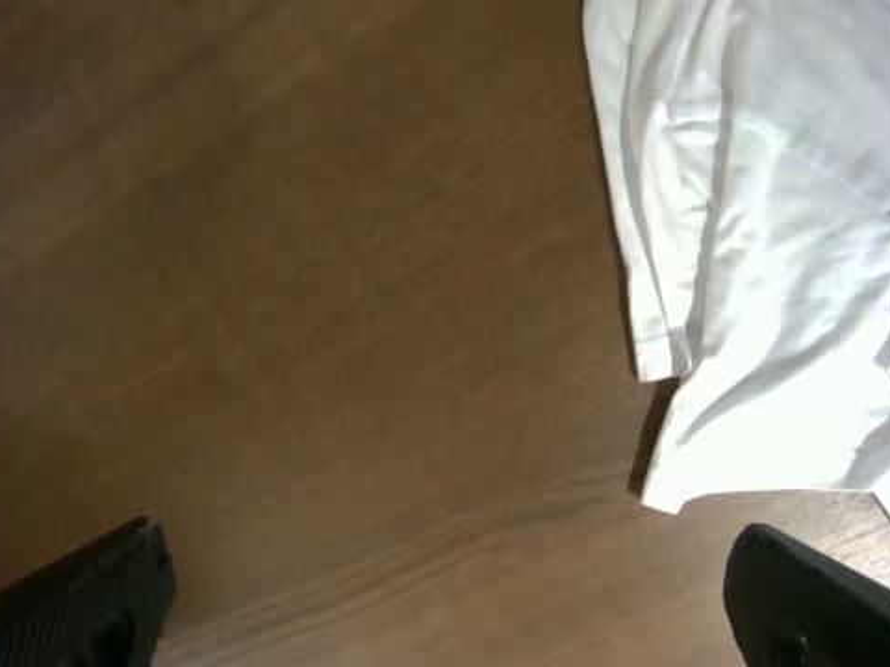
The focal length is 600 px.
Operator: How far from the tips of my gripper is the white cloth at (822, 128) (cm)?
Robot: 29.0 cm
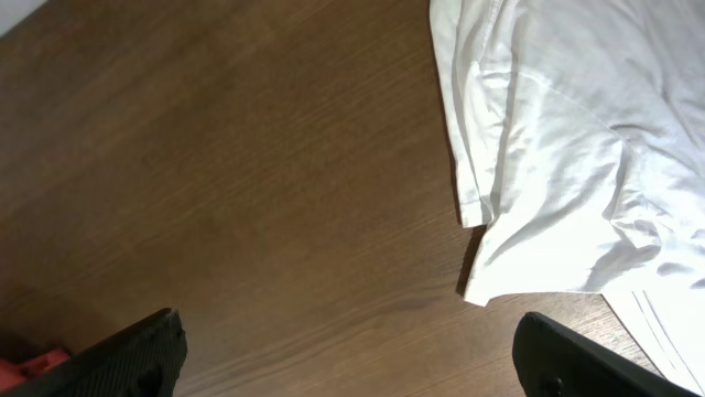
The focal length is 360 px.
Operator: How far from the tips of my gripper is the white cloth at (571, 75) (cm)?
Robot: 29.0 cm
